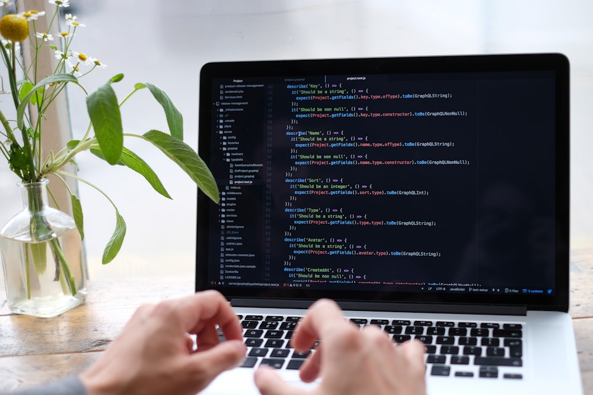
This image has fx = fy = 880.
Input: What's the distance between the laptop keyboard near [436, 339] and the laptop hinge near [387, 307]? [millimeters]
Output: A straight line from the laptop keyboard near [436, 339] to the laptop hinge near [387, 307] would be 73 millimeters long.
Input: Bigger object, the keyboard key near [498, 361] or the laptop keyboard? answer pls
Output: Physically, out of the laptop keyboard and the keyboard key near [498, 361], the larger is the laptop keyboard.
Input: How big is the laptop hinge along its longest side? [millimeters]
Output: Taking its longest dimension, the laptop hinge measures about 283 millimeters.
